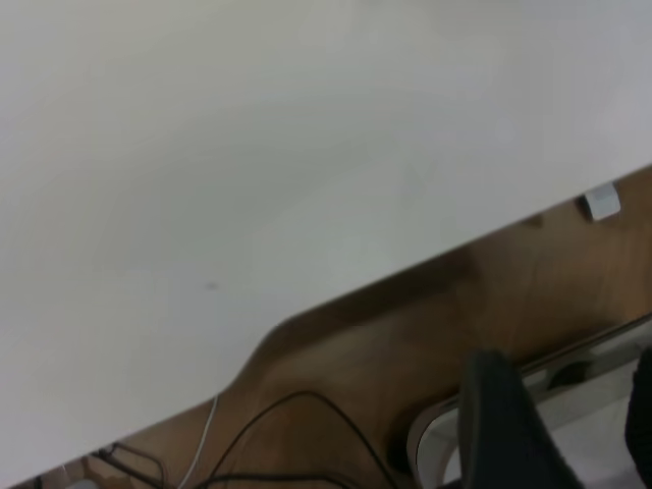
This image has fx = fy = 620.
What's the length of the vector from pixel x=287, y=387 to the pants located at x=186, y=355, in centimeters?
I'd need a view that shows the pants, and this one doesn't.

